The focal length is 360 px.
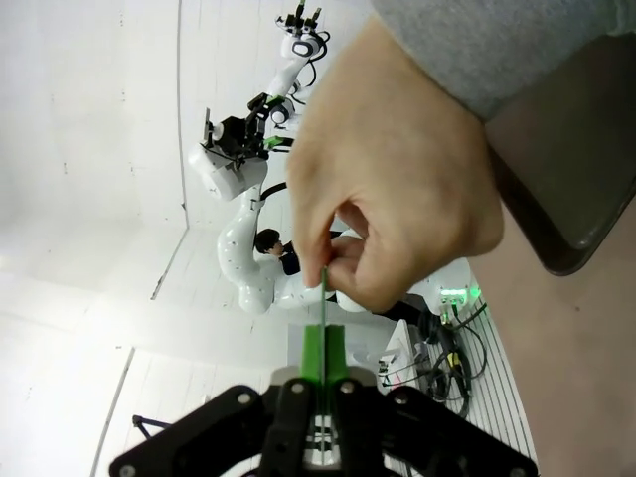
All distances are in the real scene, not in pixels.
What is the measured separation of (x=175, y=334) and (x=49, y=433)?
1.397 meters

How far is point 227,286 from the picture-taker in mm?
3343

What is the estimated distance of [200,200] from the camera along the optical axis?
365.6 cm

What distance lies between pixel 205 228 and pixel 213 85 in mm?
1624

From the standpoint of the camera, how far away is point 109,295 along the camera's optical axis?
9.653 ft

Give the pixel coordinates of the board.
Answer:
(323, 306)

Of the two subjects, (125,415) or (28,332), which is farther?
(28,332)

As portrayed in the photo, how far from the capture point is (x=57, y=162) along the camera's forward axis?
3.192 metres

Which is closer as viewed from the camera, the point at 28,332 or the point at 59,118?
the point at 28,332

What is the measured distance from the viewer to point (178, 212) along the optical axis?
373.9 cm

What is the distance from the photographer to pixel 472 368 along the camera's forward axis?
0.889 metres

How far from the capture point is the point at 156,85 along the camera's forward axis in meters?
2.821

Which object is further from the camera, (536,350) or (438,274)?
(438,274)

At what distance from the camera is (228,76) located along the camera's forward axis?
9.290ft

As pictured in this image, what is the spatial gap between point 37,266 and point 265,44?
10.483 ft

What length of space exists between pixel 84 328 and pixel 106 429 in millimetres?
995

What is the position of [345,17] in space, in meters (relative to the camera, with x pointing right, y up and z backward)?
(0.226, 1.845, -2.435)

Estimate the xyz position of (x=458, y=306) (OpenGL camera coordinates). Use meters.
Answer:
(0.409, -0.170, -0.967)
